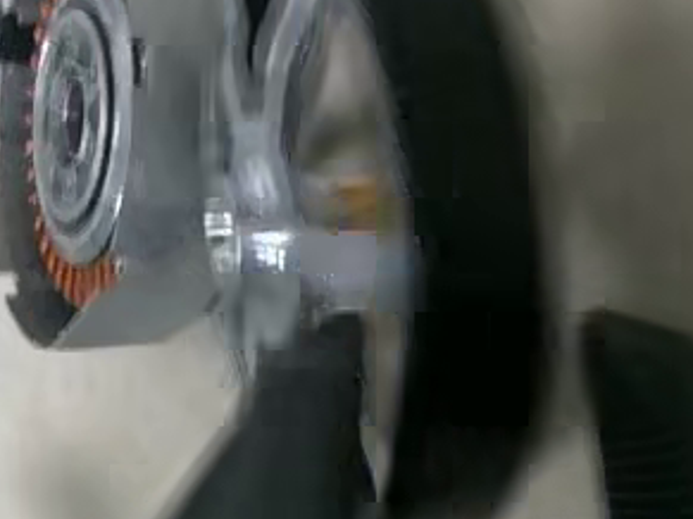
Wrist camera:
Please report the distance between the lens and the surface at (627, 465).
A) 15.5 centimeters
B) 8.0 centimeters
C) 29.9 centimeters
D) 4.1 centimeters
B
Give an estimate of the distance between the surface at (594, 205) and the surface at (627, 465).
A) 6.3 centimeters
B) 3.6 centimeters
B
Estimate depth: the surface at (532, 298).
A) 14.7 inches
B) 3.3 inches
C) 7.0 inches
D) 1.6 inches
B
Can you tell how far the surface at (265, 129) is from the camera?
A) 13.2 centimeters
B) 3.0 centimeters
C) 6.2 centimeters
A
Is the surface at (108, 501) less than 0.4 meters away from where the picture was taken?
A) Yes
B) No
A
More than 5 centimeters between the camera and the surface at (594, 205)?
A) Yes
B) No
A
